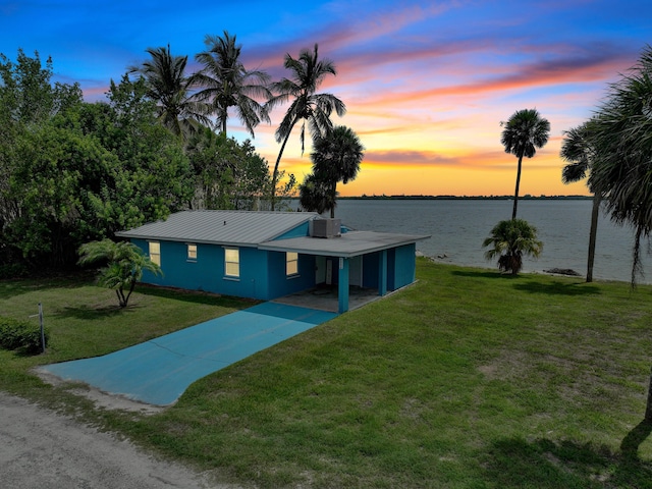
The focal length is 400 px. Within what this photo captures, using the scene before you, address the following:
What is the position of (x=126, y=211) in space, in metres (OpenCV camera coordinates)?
(-10.99, -1.83, 22.30)

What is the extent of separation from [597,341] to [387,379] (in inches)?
303

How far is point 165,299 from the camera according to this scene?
58.4 feet

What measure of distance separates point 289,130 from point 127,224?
51.7 ft

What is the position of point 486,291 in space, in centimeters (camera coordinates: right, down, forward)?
(794, 234, 1998)

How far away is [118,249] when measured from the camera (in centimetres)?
1539

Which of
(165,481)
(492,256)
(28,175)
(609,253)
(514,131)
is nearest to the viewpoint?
(165,481)

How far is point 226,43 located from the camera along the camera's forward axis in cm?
3291

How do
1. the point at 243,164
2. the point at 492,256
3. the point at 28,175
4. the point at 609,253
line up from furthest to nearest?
1. the point at 609,253
2. the point at 243,164
3. the point at 492,256
4. the point at 28,175

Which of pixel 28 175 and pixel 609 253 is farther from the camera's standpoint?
pixel 609 253

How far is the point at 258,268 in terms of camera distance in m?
17.3

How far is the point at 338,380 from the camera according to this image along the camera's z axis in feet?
31.6

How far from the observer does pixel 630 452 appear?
22.2 ft

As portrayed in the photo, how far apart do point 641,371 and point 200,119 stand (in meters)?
34.3

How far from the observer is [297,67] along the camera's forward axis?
31719mm

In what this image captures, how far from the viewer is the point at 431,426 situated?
756 cm

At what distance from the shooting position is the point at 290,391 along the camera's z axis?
29.6ft

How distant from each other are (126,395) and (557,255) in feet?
161

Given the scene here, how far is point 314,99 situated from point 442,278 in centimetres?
1775

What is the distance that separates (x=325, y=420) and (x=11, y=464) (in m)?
5.22

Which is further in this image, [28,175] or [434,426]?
[28,175]

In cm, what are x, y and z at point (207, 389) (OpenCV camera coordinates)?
(-270, 330, 919)

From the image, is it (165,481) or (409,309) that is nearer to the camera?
(165,481)
